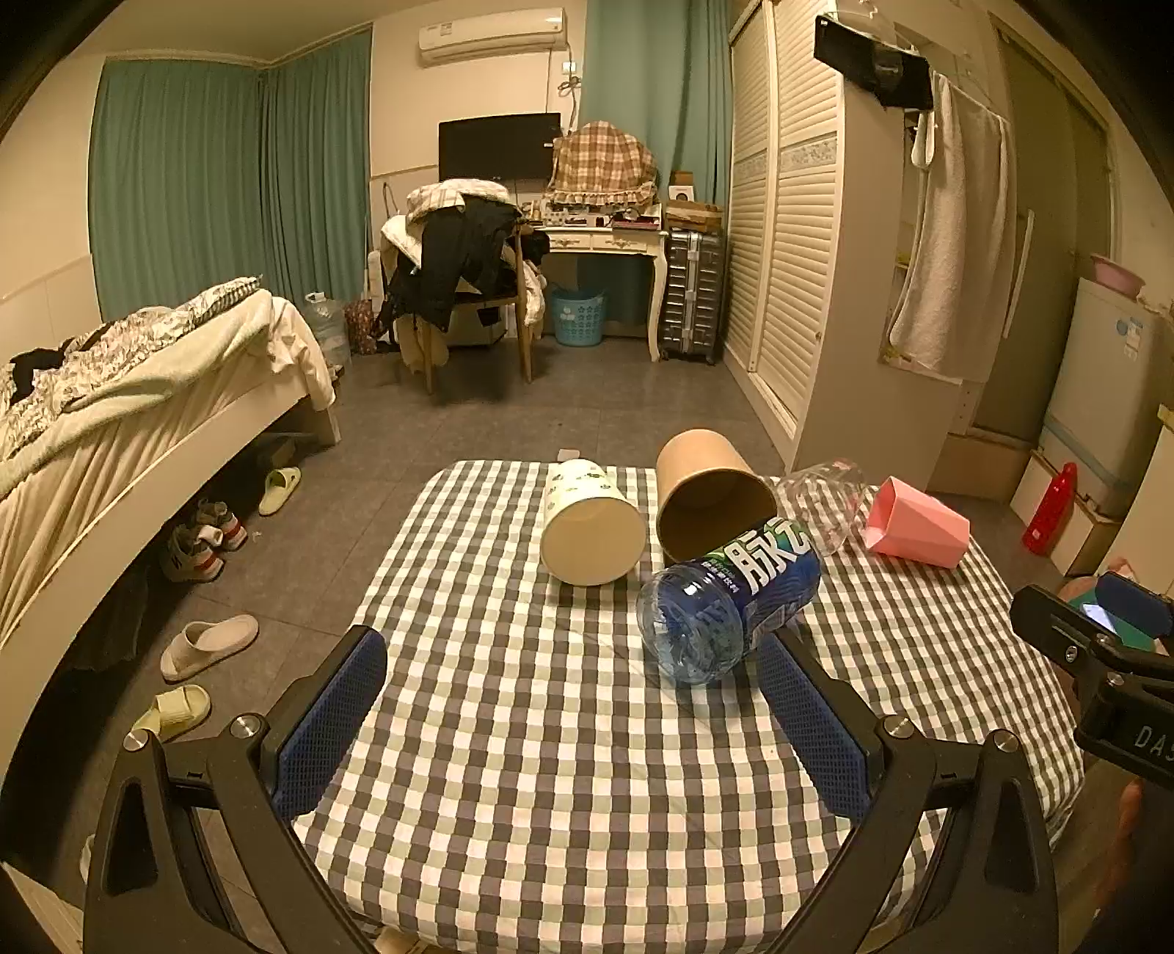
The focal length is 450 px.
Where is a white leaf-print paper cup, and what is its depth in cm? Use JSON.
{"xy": [588, 525], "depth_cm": 29.2}
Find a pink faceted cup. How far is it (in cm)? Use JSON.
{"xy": [918, 523], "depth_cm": 30.3}
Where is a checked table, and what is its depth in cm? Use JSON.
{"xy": [558, 771], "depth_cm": 20.3}
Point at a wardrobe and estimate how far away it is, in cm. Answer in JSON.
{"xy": [793, 243], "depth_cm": 135.6}
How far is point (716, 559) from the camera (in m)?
0.243
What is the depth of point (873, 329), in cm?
103.8
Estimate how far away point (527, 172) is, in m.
2.107
